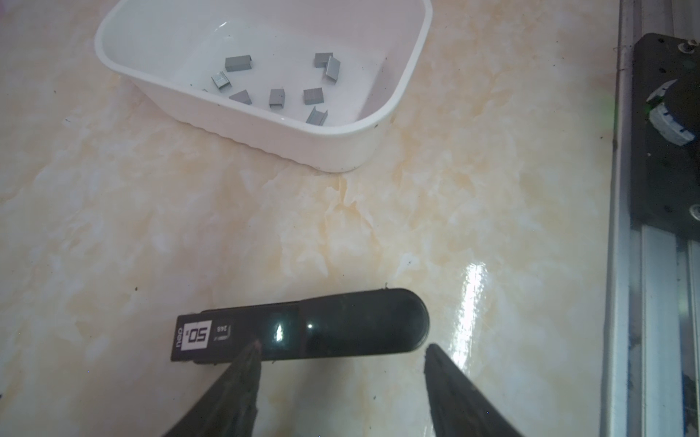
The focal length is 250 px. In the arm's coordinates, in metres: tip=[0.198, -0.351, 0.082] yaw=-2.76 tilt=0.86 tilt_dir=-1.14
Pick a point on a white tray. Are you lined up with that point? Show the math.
White tray: pixel (166, 43)
Spot straight below the gripper: (341, 353)
Error right in the image ~ -0.167 m
Error up in the image ~ 0.248 m
Image right, in the arm's axes = (cos(yaw), sin(yaw)) = (cos(-2.76), sin(-2.76)) = (-0.928, -0.372)
Image up, in the arm's axes = (-sin(yaw), cos(yaw)) = (0.372, -0.928)
Move = error right * image right + error up * image up = -0.167 * (-0.928, -0.372) + 0.248 * (0.372, -0.928) = (0.247, -0.168) m
New position = tip + move = (0.198, -0.351) + (0.247, -0.168) = (0.445, -0.519) m
Distance to move = sqrt(0.247**2 + (-0.168)**2) = 0.299 m
Lined up (within 0.02 m)? 0.299 >= 0.02, so no
